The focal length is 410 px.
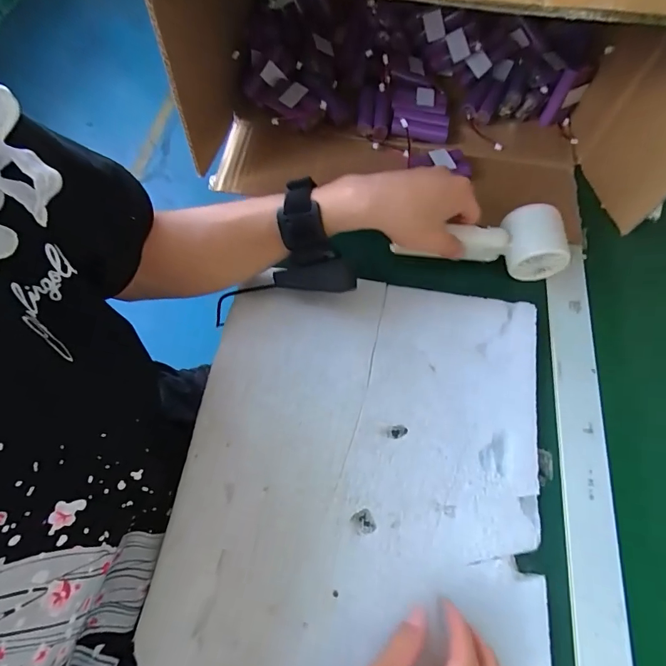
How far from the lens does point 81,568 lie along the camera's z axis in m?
0.255

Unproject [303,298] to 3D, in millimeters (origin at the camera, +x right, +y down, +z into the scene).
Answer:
(-27, -32, 373)

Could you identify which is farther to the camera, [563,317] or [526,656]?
[563,317]

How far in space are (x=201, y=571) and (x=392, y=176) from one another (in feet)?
1.084

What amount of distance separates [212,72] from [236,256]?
31.2cm

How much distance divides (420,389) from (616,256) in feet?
3.916

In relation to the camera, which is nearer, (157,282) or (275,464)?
(275,464)

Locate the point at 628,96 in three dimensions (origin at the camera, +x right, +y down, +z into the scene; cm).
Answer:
(28.8, -23.1, 39.8)

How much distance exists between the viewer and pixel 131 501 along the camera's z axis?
302mm

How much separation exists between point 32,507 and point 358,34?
1.807 ft

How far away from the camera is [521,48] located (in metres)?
0.479

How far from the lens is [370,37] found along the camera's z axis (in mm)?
476

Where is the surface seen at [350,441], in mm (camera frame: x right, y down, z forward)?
(14, 89, 335)

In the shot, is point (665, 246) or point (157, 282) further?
point (665, 246)

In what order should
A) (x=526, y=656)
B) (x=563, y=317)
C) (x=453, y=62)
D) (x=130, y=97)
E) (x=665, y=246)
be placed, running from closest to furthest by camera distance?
(x=526, y=656), (x=563, y=317), (x=453, y=62), (x=665, y=246), (x=130, y=97)

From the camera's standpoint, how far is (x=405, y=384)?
1.176 ft

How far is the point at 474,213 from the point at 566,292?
0.139 metres

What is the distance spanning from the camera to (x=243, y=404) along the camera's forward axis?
34.0 cm

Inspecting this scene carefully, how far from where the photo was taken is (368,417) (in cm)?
34.3

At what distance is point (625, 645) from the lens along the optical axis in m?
0.297

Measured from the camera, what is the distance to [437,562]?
0.301 metres

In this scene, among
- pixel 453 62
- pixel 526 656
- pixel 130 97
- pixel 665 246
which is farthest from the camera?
pixel 130 97

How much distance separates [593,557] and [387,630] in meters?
0.172
